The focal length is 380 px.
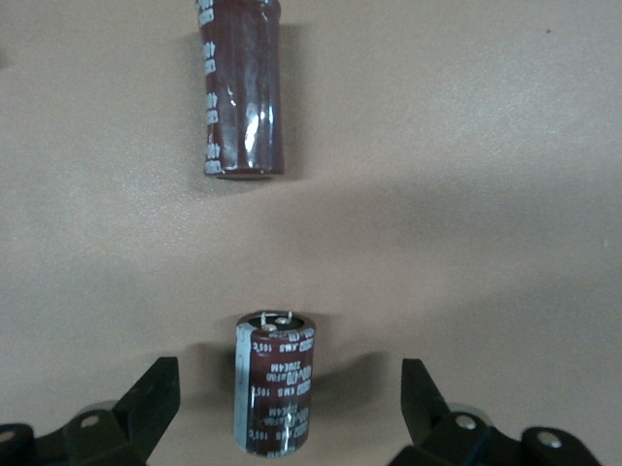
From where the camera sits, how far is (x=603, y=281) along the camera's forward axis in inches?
6.27

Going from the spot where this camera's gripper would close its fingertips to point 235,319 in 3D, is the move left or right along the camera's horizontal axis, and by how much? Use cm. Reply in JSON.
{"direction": "left", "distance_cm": 2.3}

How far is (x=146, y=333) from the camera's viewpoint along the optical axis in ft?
0.523

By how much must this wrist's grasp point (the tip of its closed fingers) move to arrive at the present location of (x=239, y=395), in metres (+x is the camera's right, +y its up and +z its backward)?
(-0.017, 0.004, 0.026)

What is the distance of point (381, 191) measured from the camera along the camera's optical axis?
0.508ft

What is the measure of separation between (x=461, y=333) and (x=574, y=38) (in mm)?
129

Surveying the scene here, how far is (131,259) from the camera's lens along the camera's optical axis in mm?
156

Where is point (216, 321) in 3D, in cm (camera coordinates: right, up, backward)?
(-4.1, -3.6, -15.9)

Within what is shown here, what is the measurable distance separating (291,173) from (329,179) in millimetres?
16

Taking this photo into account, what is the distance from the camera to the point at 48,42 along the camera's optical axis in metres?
0.148

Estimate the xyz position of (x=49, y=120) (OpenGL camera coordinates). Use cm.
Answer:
(-10.7, 4.7, -15.1)

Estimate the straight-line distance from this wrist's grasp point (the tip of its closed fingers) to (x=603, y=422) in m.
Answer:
0.139

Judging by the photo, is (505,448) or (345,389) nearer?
(505,448)

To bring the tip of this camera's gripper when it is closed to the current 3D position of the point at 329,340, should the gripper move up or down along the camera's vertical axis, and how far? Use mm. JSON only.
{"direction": "up", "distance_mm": 18}

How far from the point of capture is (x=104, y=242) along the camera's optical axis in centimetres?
15.6

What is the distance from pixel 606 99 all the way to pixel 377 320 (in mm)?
131

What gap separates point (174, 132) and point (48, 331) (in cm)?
10.0

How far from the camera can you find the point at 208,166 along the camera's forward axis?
128 mm

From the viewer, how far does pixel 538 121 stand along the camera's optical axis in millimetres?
153

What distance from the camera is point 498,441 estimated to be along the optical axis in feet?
0.337

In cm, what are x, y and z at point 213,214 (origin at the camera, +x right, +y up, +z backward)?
(-4.1, 1.0, -15.5)

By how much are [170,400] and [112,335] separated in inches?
1.60

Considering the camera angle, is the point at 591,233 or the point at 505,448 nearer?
the point at 505,448

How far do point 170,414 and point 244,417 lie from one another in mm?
30
